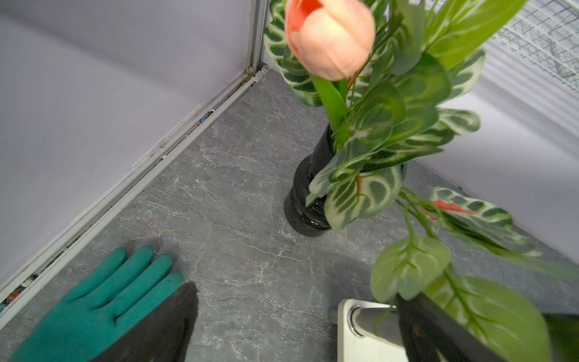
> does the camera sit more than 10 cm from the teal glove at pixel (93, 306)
yes
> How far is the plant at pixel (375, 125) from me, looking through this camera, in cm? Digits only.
10.4
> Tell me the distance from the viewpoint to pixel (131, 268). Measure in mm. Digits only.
233
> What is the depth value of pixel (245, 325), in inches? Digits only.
10.2
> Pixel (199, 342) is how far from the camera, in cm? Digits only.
23.9
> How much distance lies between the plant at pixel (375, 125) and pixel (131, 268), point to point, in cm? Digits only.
28.8
